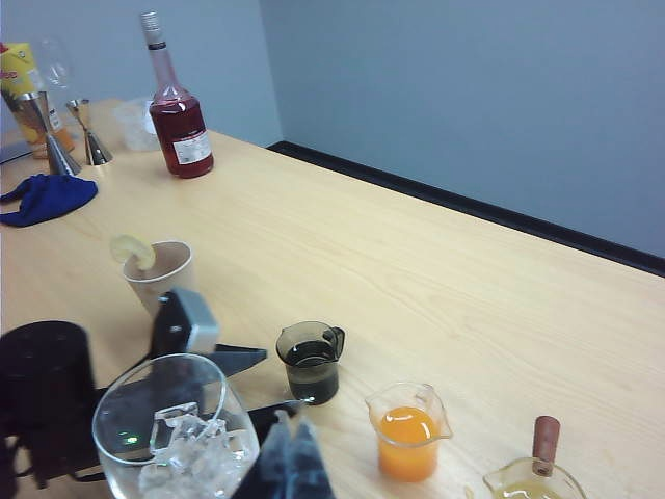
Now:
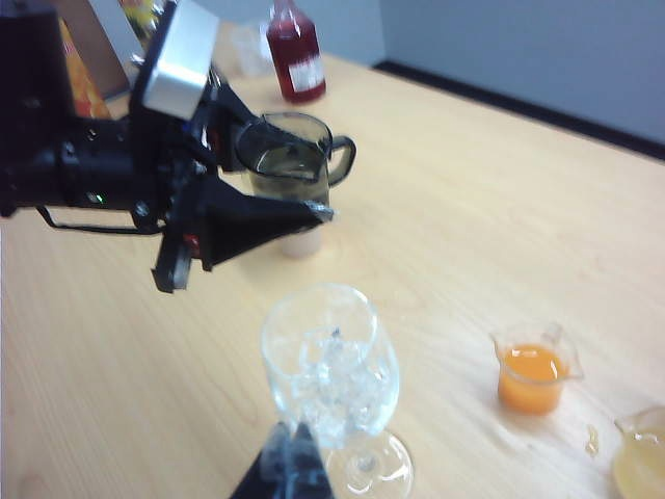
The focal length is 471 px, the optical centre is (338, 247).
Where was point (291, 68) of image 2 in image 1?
[175, 141]
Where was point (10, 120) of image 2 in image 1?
moved
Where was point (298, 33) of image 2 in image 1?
[182, 109]
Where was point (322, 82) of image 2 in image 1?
[209, 156]
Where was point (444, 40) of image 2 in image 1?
[335, 122]
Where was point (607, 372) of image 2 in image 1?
[478, 429]
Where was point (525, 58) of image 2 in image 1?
[406, 140]
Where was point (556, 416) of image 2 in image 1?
[434, 481]
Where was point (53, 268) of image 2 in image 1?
out of view
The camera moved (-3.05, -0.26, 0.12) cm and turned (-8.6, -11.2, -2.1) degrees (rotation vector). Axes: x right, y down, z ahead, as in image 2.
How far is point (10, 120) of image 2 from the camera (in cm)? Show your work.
Match in image 1: it moved, so can't triangulate
Depth by eye ≈ 24.6 cm
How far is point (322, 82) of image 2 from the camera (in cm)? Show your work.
Match in image 1: (209, 156)
Lens distortion: small
Without the rotation = (209, 156) rotated by (8.6, 11.2, 2.1) degrees = (306, 81)
Disparity in x = 306 − 322 = -16 px
Pixels from centre = 306 − 338 = -32 px
Depth = (focal length × move right − pixels from centre × move ahead) / disparity = (471 × (-3.05) − (-32) × 0.12) / (-16) = (-1436.55 − (-3.84)) / (-16) = -1432.71 / (-16) = 89.5 cm
